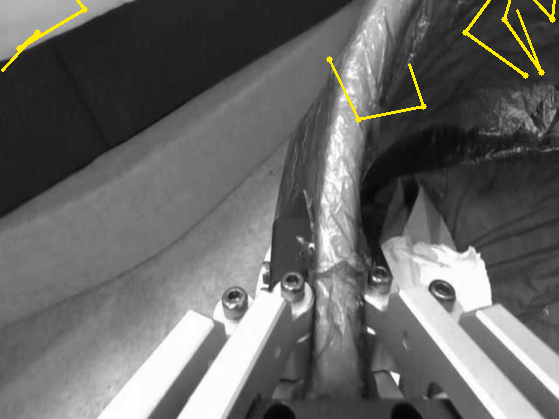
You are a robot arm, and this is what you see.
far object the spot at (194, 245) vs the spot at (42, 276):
The spot at (194, 245).
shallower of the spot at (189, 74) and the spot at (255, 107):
The spot at (189, 74).
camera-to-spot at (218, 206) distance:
57.7 cm.
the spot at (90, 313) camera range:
47.1 cm.
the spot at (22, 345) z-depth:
44.6 cm.
